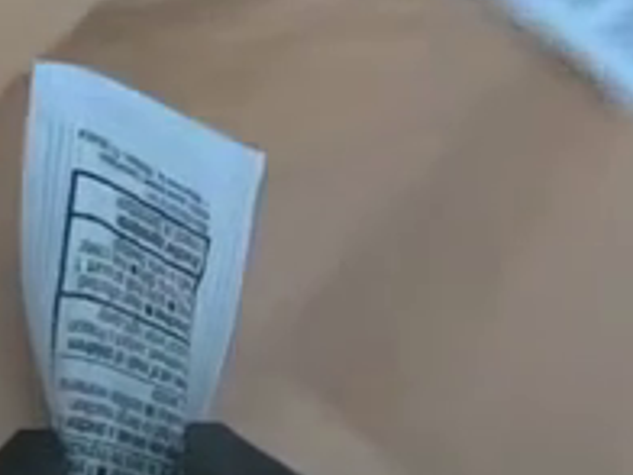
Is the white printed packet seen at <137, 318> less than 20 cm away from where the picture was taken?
Yes.
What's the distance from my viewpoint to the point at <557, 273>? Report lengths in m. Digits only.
0.142
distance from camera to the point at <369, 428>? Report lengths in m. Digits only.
0.126
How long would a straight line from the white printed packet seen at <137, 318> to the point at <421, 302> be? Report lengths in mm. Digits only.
37
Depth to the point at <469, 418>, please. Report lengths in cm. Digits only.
13.1
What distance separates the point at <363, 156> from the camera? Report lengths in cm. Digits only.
14.0
